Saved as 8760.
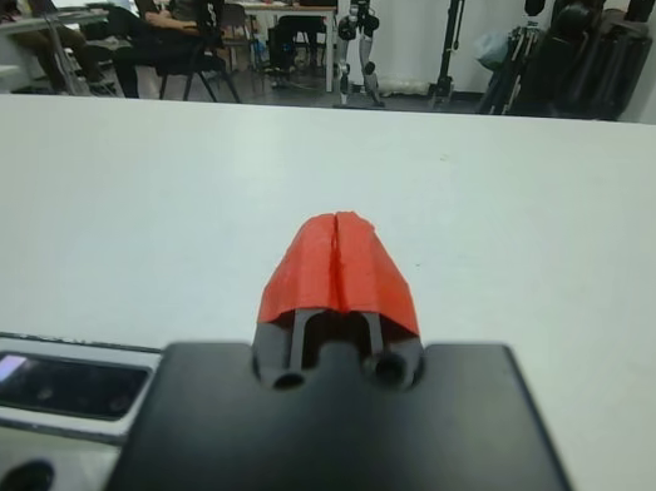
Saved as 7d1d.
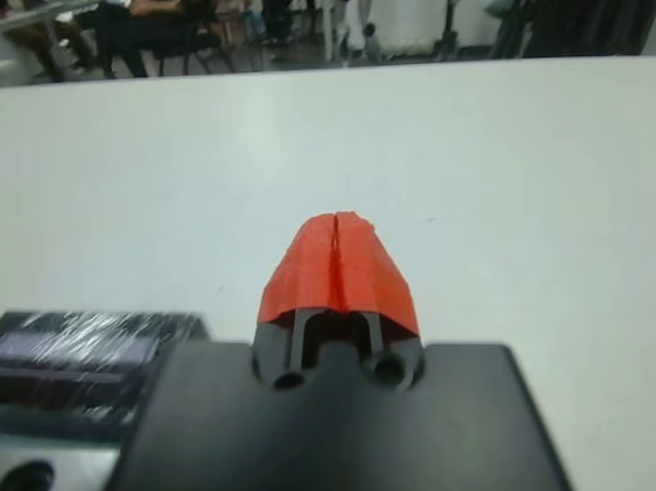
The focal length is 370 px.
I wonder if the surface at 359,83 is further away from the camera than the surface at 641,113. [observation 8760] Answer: Yes.
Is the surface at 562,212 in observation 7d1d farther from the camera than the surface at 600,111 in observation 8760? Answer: No.
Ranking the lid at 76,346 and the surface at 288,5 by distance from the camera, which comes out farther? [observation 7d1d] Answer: The surface at 288,5.
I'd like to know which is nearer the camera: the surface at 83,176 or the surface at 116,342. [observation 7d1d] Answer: The surface at 116,342.
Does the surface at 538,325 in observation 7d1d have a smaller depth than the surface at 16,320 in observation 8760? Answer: Yes.
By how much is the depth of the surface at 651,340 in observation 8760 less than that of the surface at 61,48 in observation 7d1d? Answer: 2.80 m.
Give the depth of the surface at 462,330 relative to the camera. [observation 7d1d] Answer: 0.19 m.
